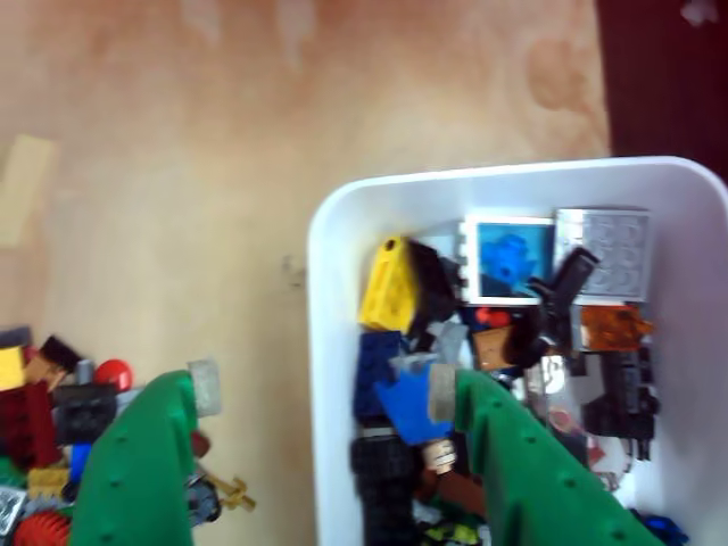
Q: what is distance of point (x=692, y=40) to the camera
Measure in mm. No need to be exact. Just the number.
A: 307
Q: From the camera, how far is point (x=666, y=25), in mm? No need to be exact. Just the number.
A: 310
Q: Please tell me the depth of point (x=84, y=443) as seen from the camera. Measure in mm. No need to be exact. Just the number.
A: 279
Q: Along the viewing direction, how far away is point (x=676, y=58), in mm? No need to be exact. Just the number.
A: 306
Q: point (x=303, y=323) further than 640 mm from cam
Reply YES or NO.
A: NO
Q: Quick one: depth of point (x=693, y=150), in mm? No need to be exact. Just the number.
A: 298
